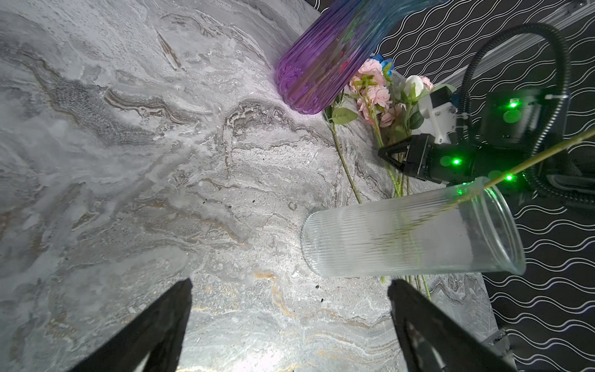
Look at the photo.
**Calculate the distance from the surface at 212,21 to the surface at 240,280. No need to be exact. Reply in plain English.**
That's roughly 34 centimeters.

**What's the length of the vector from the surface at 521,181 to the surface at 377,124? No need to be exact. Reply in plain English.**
~26 centimeters

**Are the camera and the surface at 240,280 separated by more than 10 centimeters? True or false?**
True.

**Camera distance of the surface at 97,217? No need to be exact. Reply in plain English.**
Around 18 centimeters.

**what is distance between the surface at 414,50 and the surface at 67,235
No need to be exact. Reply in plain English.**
About 86 centimeters, straight-line.

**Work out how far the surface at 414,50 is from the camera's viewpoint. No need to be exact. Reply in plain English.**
66 centimeters from the camera.

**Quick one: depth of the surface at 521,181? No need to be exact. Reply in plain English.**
Looks like 26 centimeters.

